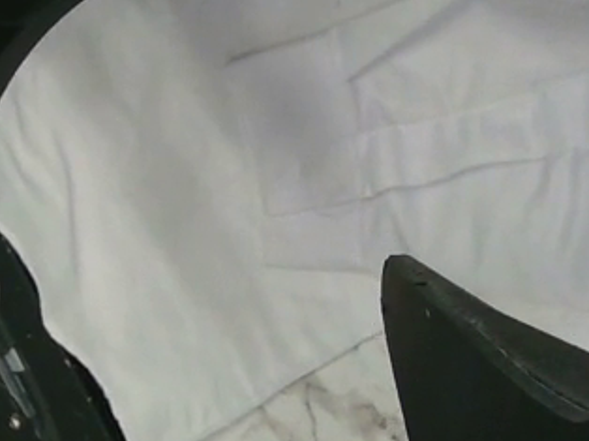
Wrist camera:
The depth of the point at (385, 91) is 29.5 cm.
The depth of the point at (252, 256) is 35.1 cm.
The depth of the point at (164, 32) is 34.8 cm.
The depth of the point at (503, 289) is 29.1 cm.
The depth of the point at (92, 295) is 41.9 cm.
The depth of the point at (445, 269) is 30.0 cm.
